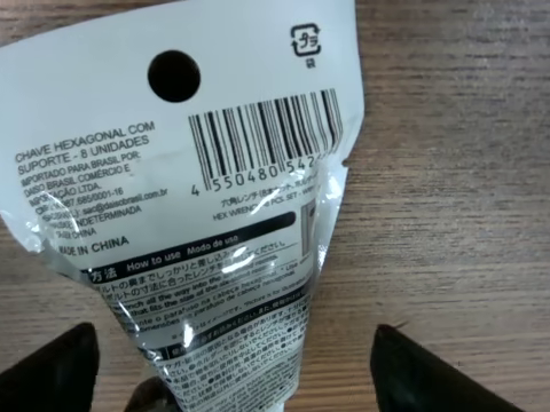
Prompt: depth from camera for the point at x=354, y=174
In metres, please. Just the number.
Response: 0.101

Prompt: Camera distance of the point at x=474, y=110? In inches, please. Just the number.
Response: 3.8

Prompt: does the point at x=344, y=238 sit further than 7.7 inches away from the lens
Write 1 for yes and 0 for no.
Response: 0

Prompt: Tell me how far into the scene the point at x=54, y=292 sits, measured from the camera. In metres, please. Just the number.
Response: 0.107

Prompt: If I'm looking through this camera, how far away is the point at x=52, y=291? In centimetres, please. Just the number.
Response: 10.7

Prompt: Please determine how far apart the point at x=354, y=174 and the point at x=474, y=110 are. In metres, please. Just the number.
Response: 0.032

